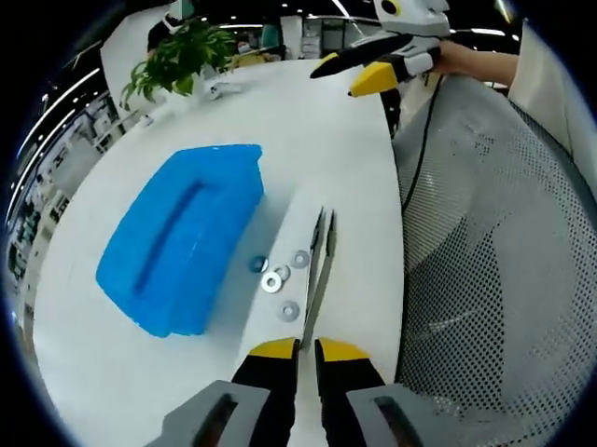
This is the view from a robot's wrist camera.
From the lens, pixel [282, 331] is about 12.7 cm away.
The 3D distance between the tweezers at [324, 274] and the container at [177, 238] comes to 15.0 cm.
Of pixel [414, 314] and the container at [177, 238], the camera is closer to pixel [414, 314].
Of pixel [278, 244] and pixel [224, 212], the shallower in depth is pixel [224, 212].
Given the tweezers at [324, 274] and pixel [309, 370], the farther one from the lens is the tweezers at [324, 274].
